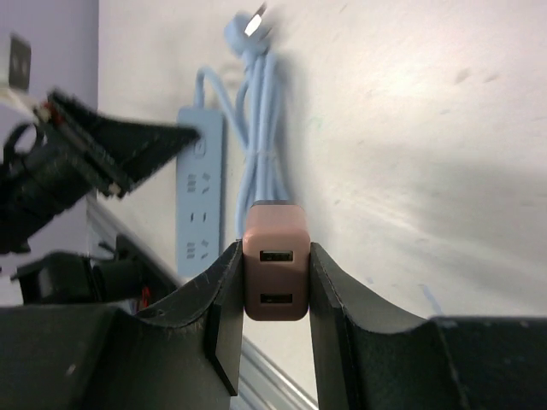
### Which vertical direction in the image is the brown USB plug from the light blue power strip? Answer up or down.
Down.

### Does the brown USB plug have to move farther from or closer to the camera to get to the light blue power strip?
Farther.

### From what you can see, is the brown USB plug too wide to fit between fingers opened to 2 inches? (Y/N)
N.

